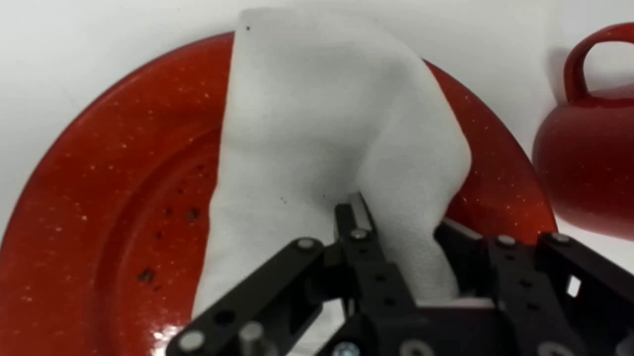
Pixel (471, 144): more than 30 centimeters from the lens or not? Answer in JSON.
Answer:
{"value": false}
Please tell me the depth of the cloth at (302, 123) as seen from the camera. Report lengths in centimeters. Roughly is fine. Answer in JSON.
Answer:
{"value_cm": 16}
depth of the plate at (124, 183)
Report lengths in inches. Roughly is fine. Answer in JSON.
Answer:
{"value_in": 6}
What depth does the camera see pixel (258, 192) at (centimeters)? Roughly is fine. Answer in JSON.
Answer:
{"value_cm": 17}
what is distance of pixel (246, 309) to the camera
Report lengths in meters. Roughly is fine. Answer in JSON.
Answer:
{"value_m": 0.09}
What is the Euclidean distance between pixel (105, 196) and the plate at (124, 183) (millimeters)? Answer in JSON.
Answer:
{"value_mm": 9}
